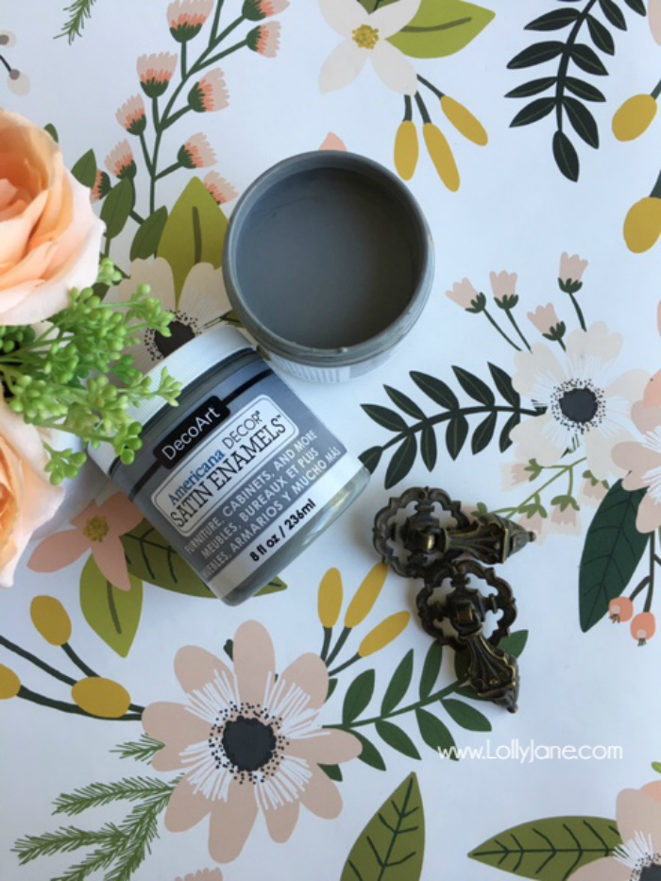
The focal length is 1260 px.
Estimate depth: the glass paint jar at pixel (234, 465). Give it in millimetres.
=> About 422 millimetres.
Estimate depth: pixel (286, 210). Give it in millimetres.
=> About 447 millimetres.
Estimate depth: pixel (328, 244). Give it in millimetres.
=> About 448 millimetres.
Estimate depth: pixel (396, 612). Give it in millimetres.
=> About 470 millimetres.
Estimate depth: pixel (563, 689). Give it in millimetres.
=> About 465 millimetres.
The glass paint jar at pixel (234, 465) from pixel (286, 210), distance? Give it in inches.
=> It's about 3.7 inches.
